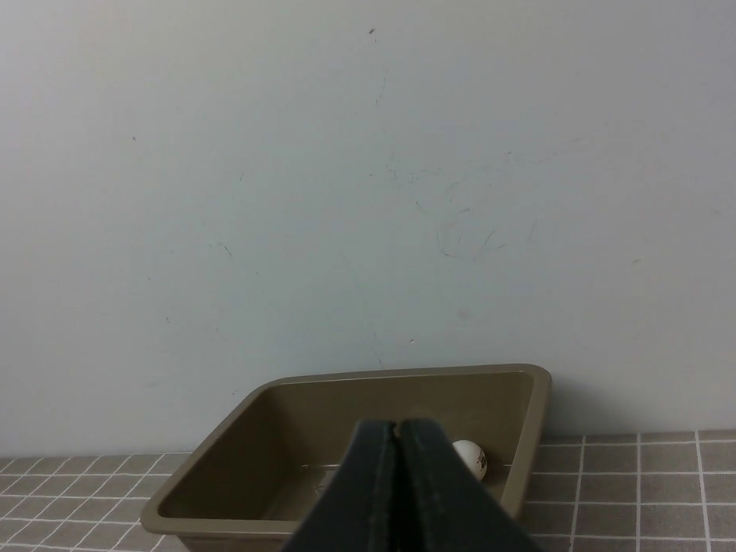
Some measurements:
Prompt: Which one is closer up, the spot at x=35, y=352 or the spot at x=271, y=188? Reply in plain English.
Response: That's the spot at x=271, y=188.

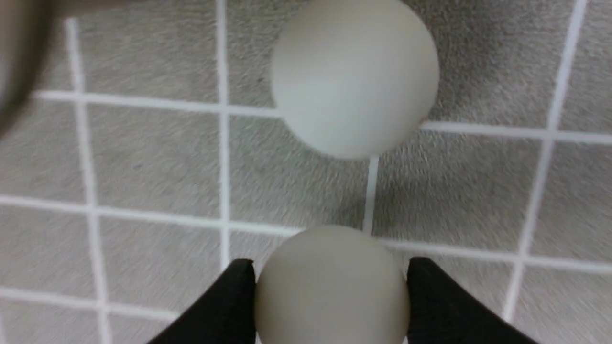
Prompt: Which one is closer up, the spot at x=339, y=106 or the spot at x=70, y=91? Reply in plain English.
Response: That's the spot at x=339, y=106.

